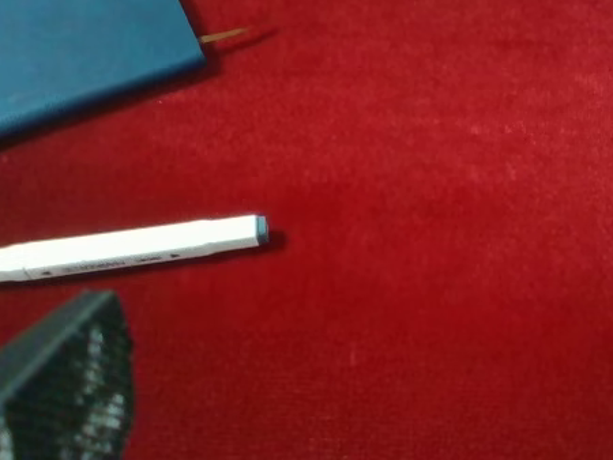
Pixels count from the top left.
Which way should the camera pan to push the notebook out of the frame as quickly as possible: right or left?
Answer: Right.
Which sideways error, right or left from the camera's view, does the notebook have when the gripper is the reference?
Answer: Left.
